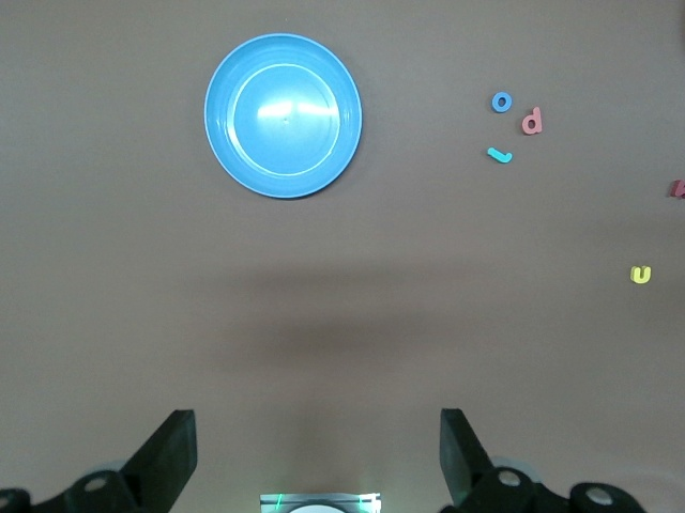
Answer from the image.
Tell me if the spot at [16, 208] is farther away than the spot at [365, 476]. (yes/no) no
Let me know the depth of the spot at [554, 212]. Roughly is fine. 571 millimeters
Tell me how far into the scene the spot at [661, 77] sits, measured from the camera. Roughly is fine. 535 millimeters
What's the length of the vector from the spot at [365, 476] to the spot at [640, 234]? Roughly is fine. 545 millimeters
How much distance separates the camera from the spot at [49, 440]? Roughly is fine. 637 millimeters
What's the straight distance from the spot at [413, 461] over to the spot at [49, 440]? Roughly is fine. 567 millimeters
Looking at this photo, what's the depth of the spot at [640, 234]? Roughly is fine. 578 millimeters
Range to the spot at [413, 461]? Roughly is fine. 650 millimeters
